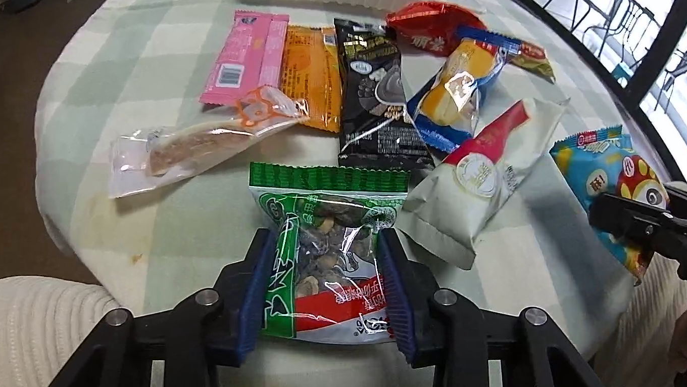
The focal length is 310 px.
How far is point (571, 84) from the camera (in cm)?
29.6
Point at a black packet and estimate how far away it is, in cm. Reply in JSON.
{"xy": [378, 136], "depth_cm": 16.6}
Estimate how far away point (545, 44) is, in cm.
35.8
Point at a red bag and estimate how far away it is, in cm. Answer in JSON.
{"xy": [426, 24], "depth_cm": 23.9}
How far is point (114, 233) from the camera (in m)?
0.126
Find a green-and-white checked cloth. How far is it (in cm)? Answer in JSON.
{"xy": [134, 68], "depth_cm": 20.3}
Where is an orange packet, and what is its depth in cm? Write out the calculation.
Location: (310, 75)
Opposite edges: (280, 77), (340, 80)
Size in pixels = sqrt((340 - 280)^2 + (80 - 77)^2) = 60 px
Real size: about 4.1 cm
Depth = focal length * real size / size in pixels = 310 * 4.1 / 60 = 21.2 cm
